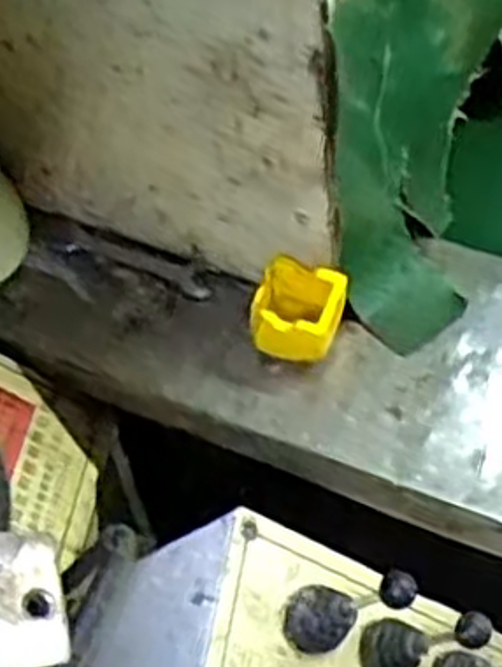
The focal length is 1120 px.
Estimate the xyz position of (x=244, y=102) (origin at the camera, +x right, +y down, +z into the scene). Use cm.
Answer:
(-0.3, -15.3, 76.2)

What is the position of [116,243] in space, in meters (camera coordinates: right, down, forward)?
(-0.111, -0.074, 0.957)

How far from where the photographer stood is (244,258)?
0.894 metres

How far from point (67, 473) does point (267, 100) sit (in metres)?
0.339

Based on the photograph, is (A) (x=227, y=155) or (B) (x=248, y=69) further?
(A) (x=227, y=155)

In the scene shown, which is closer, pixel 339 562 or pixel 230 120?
pixel 339 562

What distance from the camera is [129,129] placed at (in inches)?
32.92

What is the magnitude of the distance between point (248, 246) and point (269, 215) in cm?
4.7

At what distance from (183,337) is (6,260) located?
166 mm

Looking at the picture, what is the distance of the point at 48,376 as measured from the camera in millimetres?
920

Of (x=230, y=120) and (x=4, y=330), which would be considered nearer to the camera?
(x=230, y=120)

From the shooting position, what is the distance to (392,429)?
822mm

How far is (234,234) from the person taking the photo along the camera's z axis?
2.875ft

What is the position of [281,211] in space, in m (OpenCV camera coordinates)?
(0.023, -0.089, 0.834)

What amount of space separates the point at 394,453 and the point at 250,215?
208mm

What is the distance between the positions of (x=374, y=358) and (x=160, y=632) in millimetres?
296

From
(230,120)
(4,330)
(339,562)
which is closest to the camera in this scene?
(339,562)

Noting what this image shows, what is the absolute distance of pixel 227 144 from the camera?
2.627 ft

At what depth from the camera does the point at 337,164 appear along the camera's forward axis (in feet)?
2.616

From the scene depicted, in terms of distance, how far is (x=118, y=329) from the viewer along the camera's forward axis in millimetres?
899

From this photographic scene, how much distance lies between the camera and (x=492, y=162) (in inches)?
40.39

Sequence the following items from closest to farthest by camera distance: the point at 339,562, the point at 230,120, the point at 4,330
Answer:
the point at 339,562 → the point at 230,120 → the point at 4,330

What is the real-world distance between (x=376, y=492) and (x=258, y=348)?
14.0 centimetres
